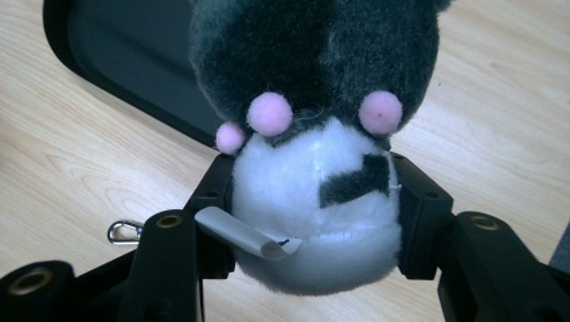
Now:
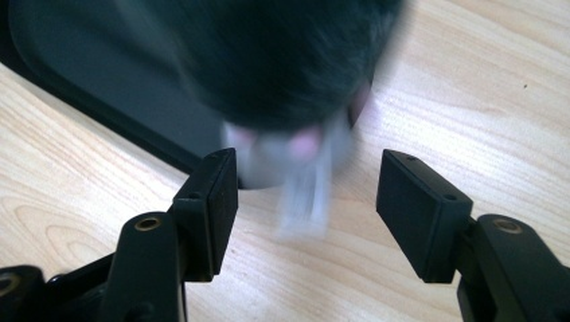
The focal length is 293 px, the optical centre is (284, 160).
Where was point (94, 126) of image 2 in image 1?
[137, 116]
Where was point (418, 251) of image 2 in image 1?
on the gripper
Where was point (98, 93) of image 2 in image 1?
[139, 92]
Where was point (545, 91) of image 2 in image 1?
[453, 88]
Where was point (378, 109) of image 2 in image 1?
hidden
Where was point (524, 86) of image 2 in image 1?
[440, 84]
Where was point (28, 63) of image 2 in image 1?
[85, 70]
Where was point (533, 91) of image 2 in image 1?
[445, 88]
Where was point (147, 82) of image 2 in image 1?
[175, 83]
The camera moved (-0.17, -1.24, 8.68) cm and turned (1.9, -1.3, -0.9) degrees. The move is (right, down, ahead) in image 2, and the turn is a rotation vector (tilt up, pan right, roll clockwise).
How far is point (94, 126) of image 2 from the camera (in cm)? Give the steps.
Same point in image 1: (137, 116)
Lens distortion: small
With the camera's turn undone = (137, 116) rotated by (-1.9, 1.3, 0.9) degrees = (146, 124)
Parallax in x = 146 - 94 = 52 px
Pixels from centre = 146 - 284 = -138 px
Depth = (focal length * move right - pixels from centre * move ahead) / parallax = (293 * (-0.17) - (-138) * 8.68) / 52 = (-49.81 - (-1197.84)) / 52 = 1148.03 / 52 = 22.1 cm
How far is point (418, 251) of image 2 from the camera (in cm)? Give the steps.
Same point in image 1: it moves with the camera, so can't triangulate
Estimated depth ~ 8.0 cm
